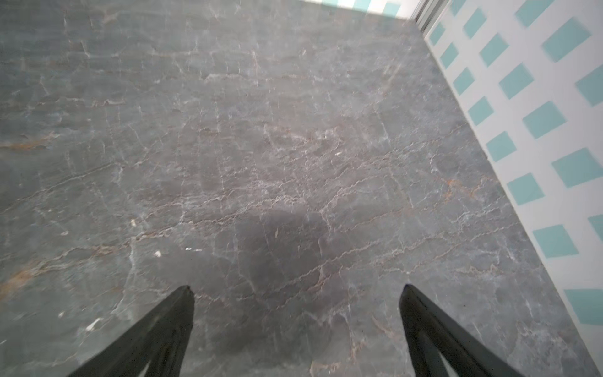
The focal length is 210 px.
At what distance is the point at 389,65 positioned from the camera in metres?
0.307

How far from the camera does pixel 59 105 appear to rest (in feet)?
0.611

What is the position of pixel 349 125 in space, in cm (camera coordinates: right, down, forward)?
(6.1, -5.8, 24.1)

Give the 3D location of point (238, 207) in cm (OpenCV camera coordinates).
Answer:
(-4.9, 2.2, 17.7)

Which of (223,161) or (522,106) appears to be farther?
(522,106)

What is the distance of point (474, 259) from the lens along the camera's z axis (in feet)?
0.647

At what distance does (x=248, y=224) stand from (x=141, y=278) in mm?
78

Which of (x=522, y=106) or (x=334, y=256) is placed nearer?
(x=334, y=256)

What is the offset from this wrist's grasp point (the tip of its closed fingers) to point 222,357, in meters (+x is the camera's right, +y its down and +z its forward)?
(-0.045, 0.055, 0.039)

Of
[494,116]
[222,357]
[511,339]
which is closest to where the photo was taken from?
[222,357]

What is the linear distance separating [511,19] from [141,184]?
46.7 cm

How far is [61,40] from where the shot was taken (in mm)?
217

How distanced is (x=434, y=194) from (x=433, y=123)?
100mm

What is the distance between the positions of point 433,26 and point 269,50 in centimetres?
34.1

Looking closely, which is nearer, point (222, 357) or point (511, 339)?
point (222, 357)

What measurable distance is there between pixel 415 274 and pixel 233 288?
149 mm

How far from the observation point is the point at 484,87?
0.310 meters

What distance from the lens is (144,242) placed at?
0.153 metres

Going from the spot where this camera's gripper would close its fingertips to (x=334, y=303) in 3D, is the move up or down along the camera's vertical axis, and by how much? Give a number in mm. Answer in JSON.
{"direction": "down", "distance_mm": 36}

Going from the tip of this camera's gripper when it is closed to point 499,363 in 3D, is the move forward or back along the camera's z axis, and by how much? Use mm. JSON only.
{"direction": "back", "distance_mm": 38}

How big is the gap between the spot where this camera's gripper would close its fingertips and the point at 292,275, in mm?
70

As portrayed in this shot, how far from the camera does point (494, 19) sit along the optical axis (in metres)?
0.297

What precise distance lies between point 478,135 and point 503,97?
0.177 feet

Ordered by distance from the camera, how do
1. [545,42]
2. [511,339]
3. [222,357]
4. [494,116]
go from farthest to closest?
1. [494,116]
2. [545,42]
3. [511,339]
4. [222,357]

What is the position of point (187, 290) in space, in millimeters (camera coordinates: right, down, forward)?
(-48, 45, 92)

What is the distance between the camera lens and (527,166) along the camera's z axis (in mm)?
261

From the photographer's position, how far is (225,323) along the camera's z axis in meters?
0.141
